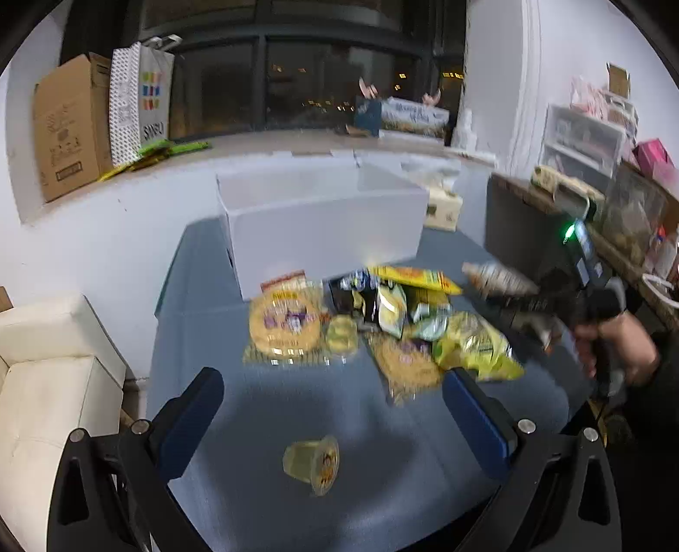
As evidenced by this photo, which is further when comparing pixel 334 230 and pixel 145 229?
pixel 145 229

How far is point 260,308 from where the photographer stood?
10.57 inches

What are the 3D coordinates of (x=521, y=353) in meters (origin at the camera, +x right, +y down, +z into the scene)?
(0.236, 0.095, 0.276)

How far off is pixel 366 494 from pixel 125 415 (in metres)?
0.863

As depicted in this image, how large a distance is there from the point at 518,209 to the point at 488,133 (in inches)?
12.15

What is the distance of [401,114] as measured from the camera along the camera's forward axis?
80.9 centimetres

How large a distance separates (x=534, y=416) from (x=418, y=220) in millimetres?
314

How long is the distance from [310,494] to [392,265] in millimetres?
335

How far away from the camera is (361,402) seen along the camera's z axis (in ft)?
0.730

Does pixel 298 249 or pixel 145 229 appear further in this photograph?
pixel 145 229

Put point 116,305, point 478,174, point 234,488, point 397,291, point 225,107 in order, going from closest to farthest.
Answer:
point 234,488 → point 397,291 → point 116,305 → point 478,174 → point 225,107

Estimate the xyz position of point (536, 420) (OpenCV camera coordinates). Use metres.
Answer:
(0.215, 0.151, 0.197)

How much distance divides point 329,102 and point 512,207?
32.41 inches

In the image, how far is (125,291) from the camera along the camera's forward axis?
1.741 ft

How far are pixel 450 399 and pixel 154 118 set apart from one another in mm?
1026

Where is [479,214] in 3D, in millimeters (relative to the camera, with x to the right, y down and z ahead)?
(465, -210, 784)

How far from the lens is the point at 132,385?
69.9 centimetres

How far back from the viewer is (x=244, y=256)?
28.7 centimetres

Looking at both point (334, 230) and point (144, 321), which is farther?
point (144, 321)

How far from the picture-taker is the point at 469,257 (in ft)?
1.501

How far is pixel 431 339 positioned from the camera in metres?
0.261

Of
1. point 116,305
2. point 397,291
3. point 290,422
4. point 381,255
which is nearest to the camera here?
point 290,422

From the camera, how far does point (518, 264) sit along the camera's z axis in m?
1.045
